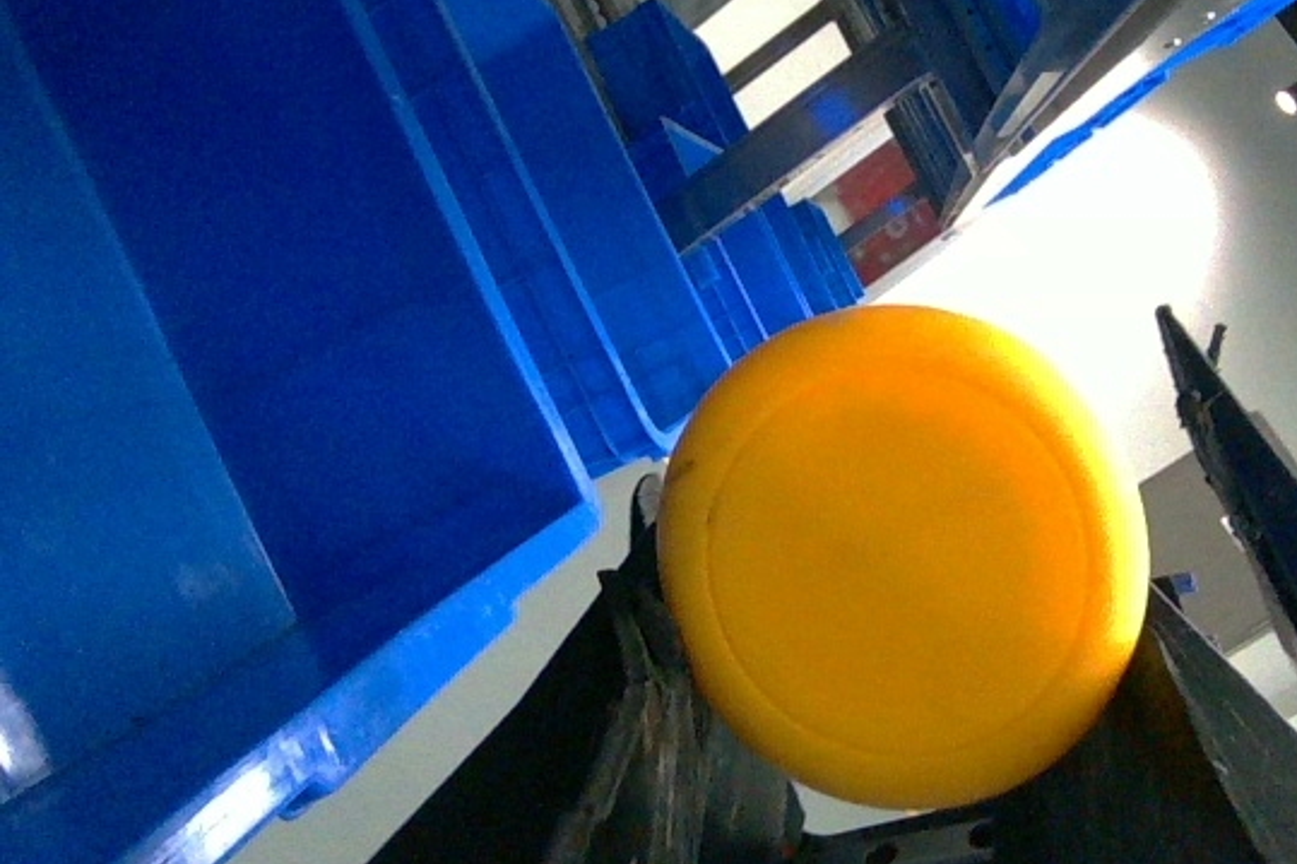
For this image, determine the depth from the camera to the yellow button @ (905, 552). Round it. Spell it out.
seven centimetres

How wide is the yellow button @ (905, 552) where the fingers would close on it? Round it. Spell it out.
four centimetres

